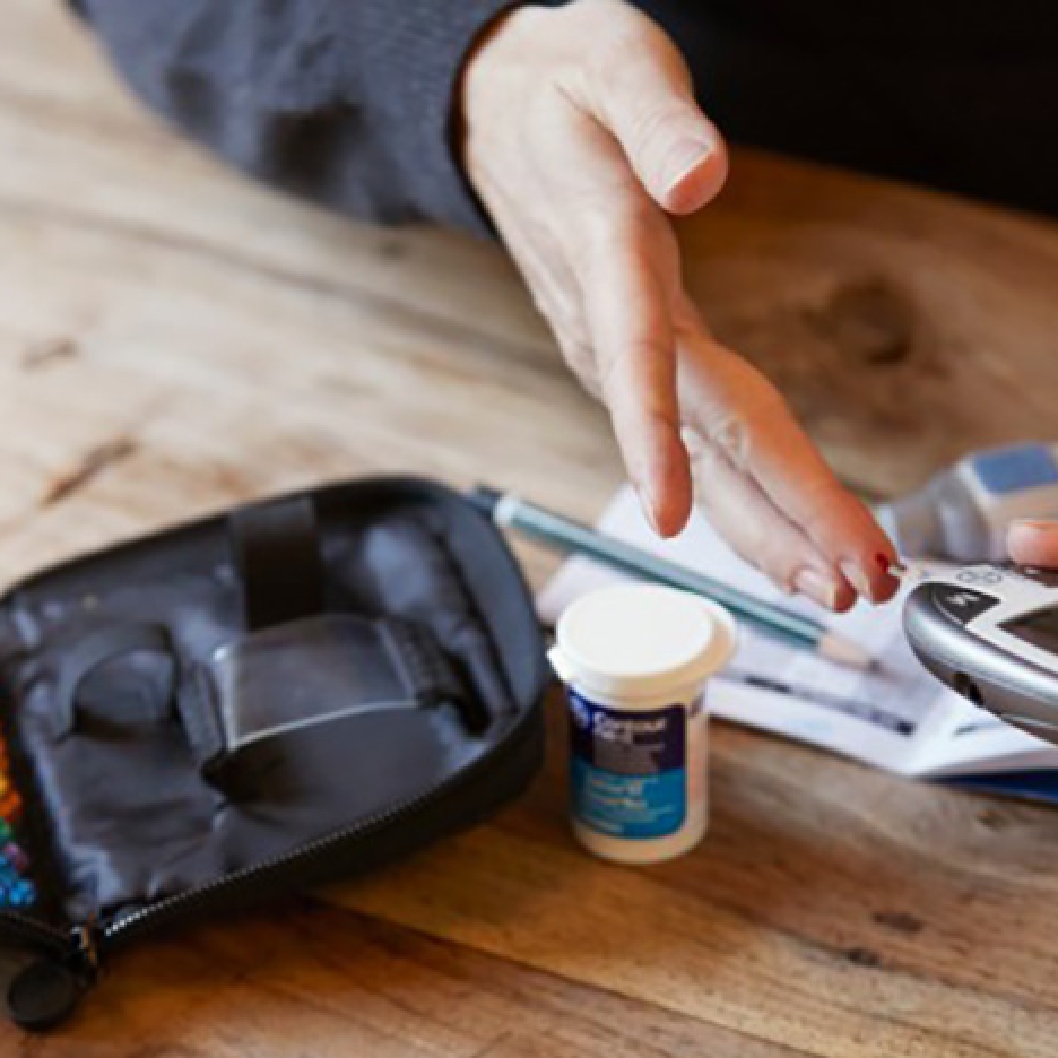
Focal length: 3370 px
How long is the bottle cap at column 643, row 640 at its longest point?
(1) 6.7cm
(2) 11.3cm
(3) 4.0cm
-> 3
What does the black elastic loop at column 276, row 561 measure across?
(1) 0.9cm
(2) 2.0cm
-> 2
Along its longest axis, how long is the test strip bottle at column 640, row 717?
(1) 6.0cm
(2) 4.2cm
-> 1
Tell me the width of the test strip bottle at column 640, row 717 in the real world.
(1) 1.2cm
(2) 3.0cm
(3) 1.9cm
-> 2
